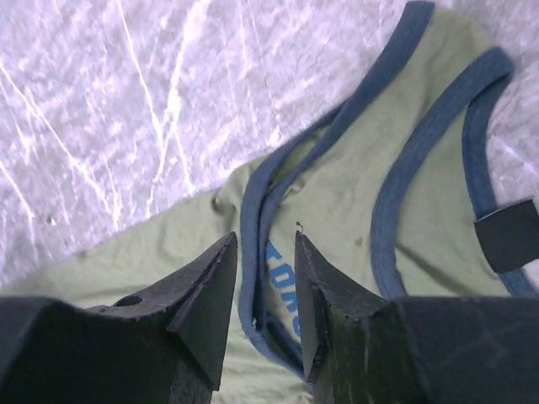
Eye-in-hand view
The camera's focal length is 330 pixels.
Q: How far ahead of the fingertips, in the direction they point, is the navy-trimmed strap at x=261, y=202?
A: 3.7 inches
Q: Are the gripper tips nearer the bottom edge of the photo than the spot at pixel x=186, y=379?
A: no
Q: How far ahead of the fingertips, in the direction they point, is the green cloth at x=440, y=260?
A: 1.5 inches
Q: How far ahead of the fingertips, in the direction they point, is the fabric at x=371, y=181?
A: 3.5 inches
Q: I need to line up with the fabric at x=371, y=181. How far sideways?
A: 3.0 inches right
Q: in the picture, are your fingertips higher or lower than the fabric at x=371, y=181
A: lower
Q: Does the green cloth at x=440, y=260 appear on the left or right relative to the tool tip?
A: right
